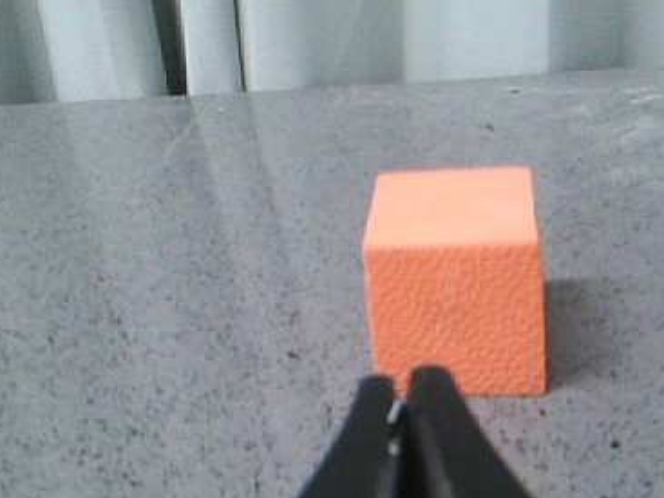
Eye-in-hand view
point x=552, y=268 vs point x=196, y=62 farther: Point x=196, y=62.
far object point x=196, y=89 vs point x=549, y=133: Point x=196, y=89.
farthest of point x=407, y=227 and point x=183, y=343: Point x=183, y=343.
distance point x=407, y=227 to point x=549, y=133: 0.26 m.
point x=196, y=89 → point x=196, y=62 length: 0.02 m.
point x=123, y=406 camera range: 0.33 m.
point x=123, y=406–point x=183, y=343 distance: 0.04 m.
